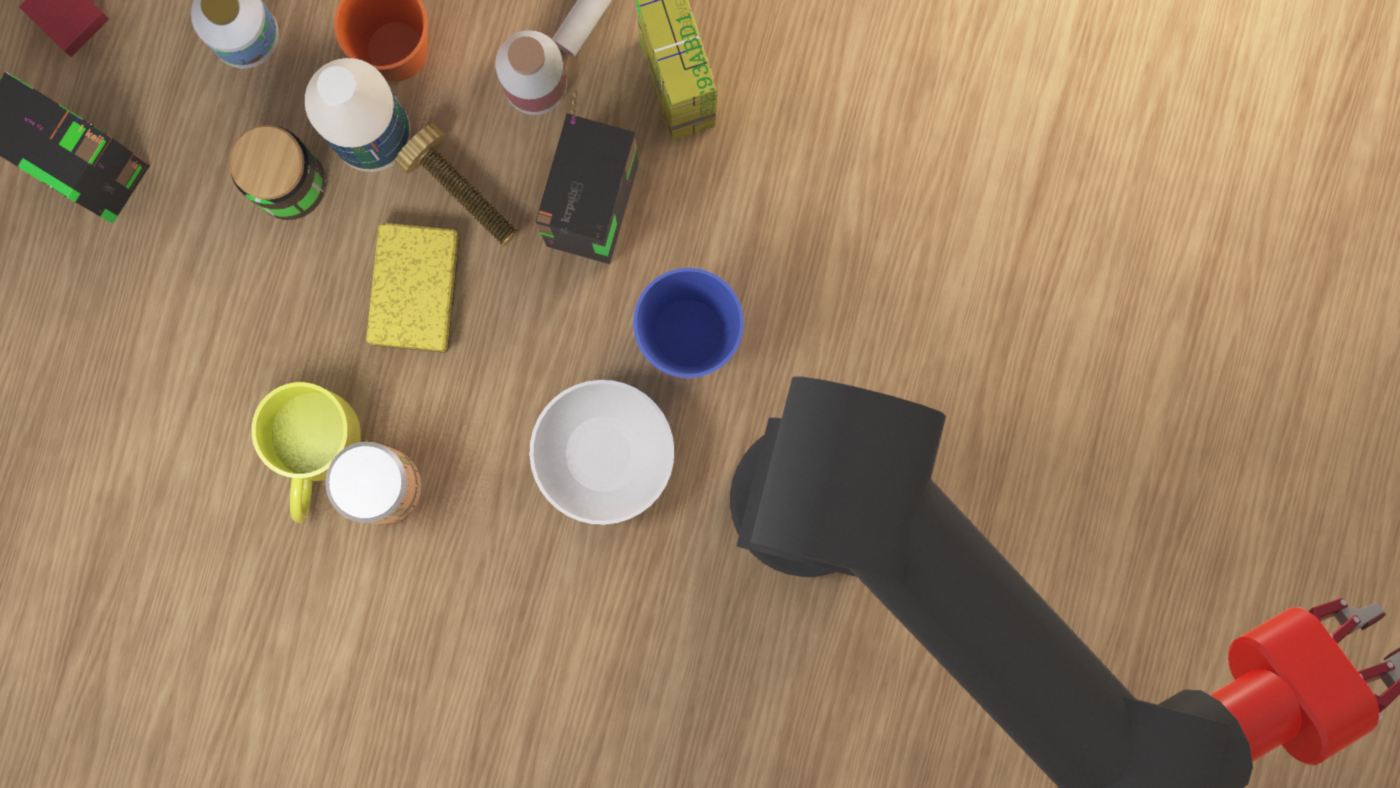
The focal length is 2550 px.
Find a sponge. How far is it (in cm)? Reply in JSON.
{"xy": [413, 287], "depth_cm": 217.5}
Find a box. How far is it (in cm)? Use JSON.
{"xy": [66, 150], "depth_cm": 204.7}
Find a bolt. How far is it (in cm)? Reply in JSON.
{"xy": [452, 181], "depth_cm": 218.1}
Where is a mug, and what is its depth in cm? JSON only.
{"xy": [303, 436], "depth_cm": 219.3}
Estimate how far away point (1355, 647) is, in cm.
219.0
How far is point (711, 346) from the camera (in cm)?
220.0
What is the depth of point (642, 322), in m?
2.13
